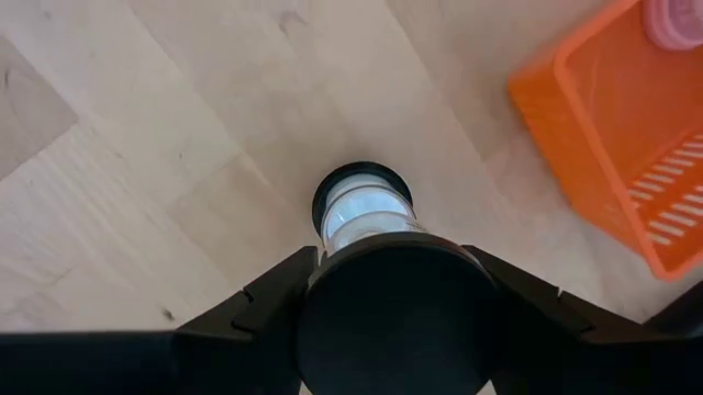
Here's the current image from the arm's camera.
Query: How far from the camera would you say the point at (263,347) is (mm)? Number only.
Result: 60
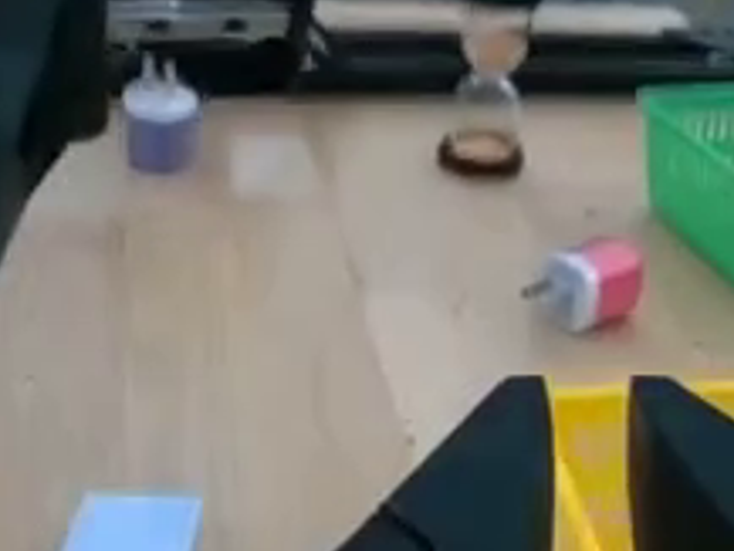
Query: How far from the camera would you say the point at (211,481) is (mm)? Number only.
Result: 361
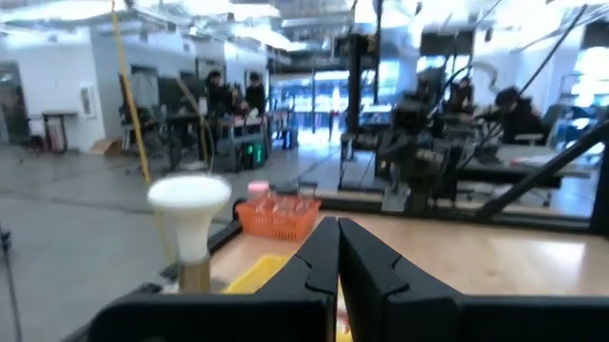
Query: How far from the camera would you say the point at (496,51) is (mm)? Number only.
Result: 3667
